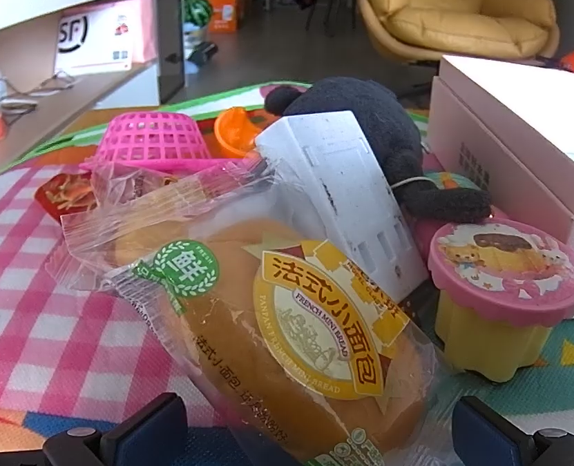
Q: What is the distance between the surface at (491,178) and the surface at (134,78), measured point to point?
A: Approximately 179.0 cm.
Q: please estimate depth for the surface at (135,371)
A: Approximately 17.6 cm.
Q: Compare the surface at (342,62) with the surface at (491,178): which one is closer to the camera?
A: The surface at (491,178).
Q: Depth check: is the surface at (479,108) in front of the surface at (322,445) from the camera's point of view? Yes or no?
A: No.
